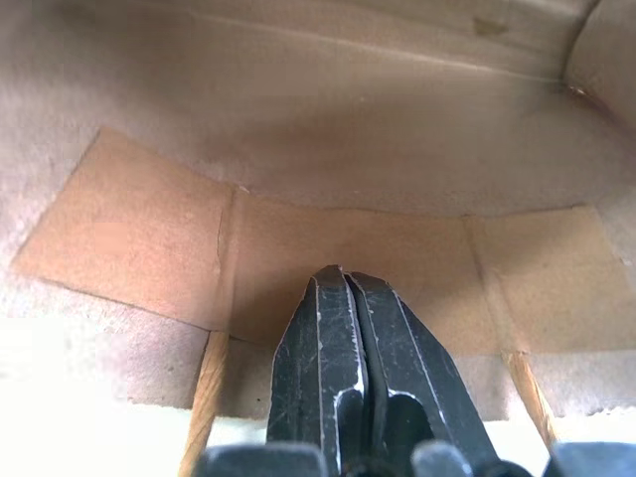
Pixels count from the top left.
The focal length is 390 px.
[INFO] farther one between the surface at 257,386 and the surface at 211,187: The surface at 211,187.
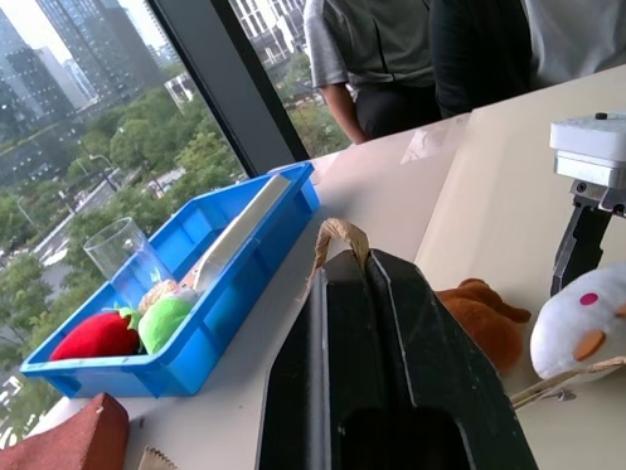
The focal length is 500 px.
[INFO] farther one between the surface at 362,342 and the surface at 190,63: The surface at 190,63.
